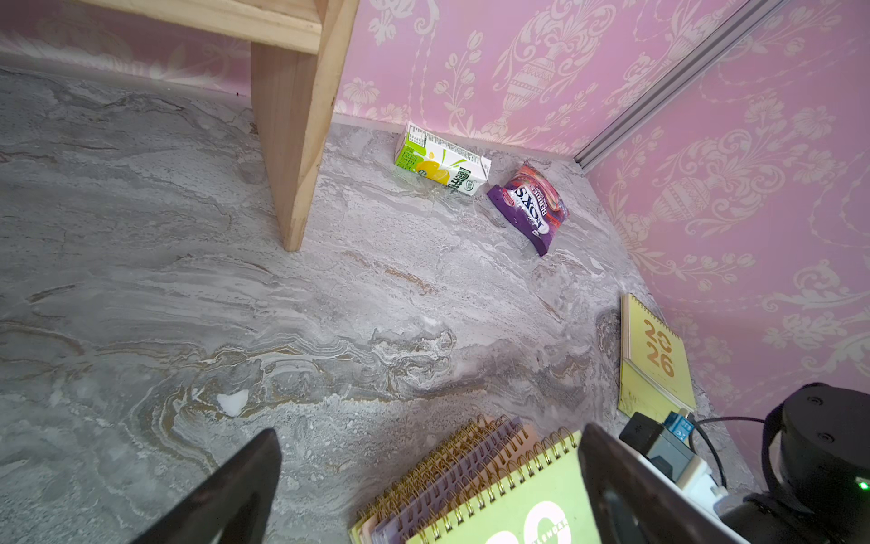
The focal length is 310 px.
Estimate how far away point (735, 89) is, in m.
0.562
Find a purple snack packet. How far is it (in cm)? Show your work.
Pixel: (527, 201)
Edges: (509, 180), (556, 232)
Size in the image = √((556 − 509)² + (232 − 180)²) = 70 px
Real size ≈ 11.4 cm
Distance from the camera = focal length × real size / size in the image = 310 × 11.4 / 70 = 50.5 cm
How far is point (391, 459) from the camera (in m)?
0.277
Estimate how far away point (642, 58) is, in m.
0.562
